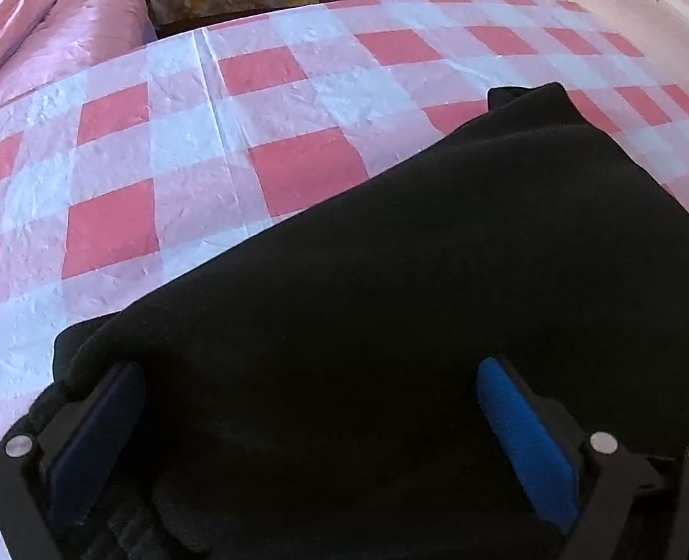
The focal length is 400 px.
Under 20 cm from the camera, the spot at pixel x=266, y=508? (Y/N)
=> Y
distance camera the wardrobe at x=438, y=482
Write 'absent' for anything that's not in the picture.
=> absent
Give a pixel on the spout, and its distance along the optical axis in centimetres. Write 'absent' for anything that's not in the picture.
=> absent
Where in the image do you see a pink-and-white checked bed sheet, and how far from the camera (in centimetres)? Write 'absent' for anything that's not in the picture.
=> x=121, y=185, 20.2 cm
